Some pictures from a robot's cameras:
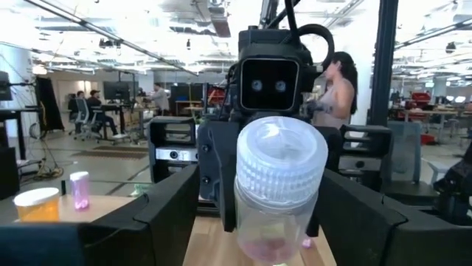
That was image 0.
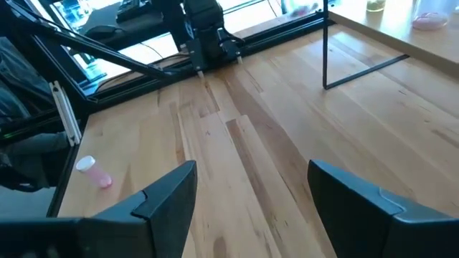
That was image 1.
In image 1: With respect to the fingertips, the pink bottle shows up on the left side of the frame.
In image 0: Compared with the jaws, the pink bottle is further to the left in the image.
